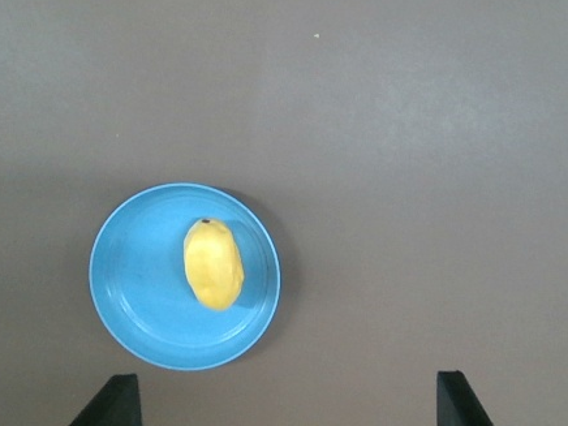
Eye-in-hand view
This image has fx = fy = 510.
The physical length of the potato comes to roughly 0.090 m.
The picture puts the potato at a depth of 0.475 m.
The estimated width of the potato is 0.052 m.
